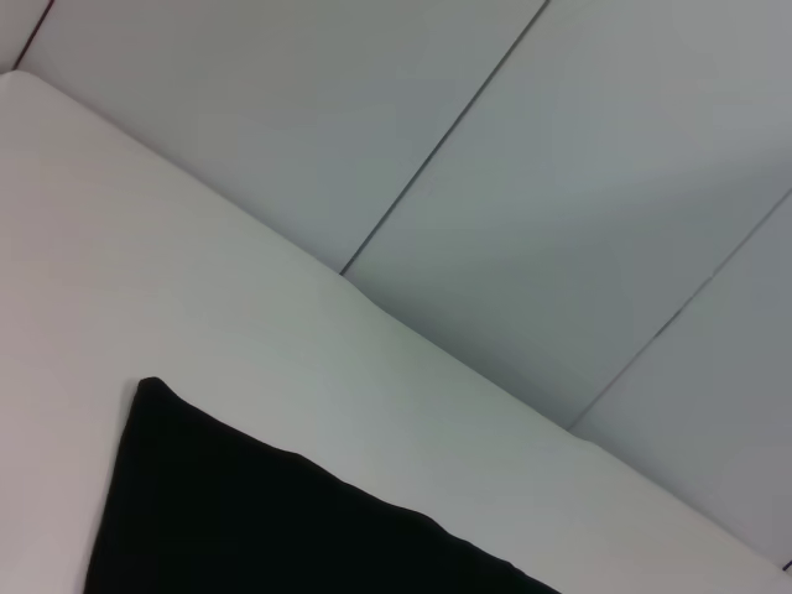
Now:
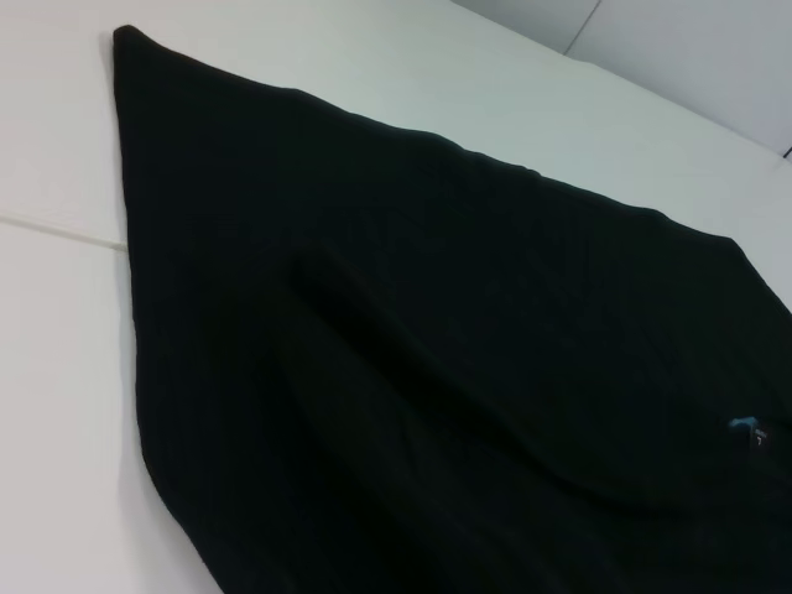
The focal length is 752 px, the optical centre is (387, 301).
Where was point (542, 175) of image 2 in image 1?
[527, 574]
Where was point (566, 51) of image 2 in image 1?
[570, 427]
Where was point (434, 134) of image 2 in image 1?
[424, 515]
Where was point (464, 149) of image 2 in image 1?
[452, 535]
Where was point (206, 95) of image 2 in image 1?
[209, 453]
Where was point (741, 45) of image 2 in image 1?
[741, 453]
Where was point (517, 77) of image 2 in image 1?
[519, 452]
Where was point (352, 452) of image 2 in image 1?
out of view
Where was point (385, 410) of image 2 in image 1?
out of view
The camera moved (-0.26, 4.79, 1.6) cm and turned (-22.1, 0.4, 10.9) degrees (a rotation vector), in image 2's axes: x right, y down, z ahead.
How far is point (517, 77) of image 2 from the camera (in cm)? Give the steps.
Same point in image 1: (519, 452)
Lens distortion: small
Without the rotation = (519, 452) rotated by (22.1, -0.4, -10.9) degrees = (512, 132)
Parallax in y = 132 − 77 = 55 px
Pixels from centre = 132 − 301 = -169 px
Depth = (focal length × move down − pixels from centre × move ahead) / parallax = (752 × 4.79 − (-169) × 1.6) / 55 = (3602.08 − (-270.4)) / 55 = 3872.48 / 55 = 70.4 cm
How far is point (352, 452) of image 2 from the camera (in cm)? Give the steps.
Same point in image 1: out of view, so can't triangulate
Estimated depth ≈ 26.3 cm
